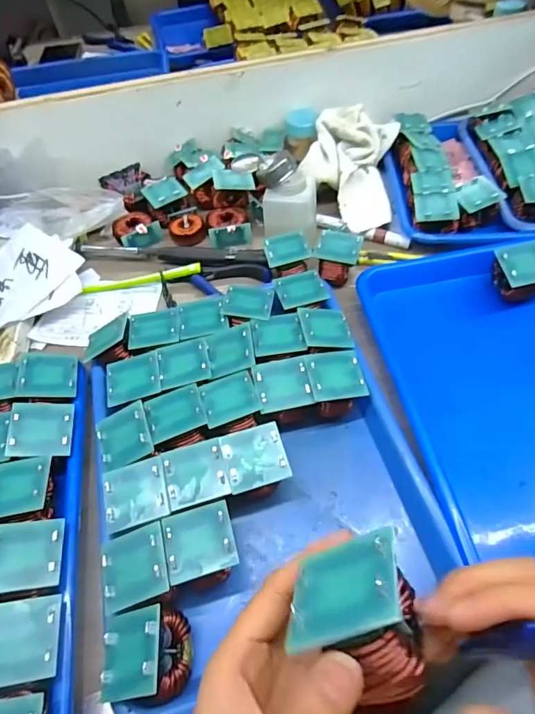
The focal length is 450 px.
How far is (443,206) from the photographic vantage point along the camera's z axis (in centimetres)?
50.1

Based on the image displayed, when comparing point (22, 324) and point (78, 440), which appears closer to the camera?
point (78, 440)

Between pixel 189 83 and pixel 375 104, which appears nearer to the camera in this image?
pixel 189 83

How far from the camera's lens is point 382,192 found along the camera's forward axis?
1.860ft

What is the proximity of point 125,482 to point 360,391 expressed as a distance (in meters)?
0.199

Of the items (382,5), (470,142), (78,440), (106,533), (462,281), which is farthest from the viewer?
(382,5)

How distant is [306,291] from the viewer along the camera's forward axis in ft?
1.449

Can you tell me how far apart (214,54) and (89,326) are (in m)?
0.664

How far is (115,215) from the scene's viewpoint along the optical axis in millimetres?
557

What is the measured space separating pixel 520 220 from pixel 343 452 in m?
0.360

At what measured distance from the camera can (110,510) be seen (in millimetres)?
333

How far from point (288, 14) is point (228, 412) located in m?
0.881

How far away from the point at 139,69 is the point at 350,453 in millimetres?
818

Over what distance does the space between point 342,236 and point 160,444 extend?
0.288m

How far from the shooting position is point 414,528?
13.63 inches

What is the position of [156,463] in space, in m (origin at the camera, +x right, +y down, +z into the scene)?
(-0.084, 0.080, 0.343)

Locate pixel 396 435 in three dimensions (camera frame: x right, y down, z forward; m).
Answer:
(0.104, 0.063, 0.364)

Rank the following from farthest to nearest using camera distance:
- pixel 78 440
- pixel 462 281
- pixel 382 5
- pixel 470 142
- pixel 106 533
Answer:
1. pixel 382 5
2. pixel 470 142
3. pixel 462 281
4. pixel 78 440
5. pixel 106 533

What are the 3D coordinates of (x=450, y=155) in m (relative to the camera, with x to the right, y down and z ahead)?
(0.261, -0.288, 0.636)

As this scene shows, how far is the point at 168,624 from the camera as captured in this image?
11.55 inches

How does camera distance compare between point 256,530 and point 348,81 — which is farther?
point 348,81

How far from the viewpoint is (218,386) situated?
0.390 metres

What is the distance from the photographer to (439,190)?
1.704 ft
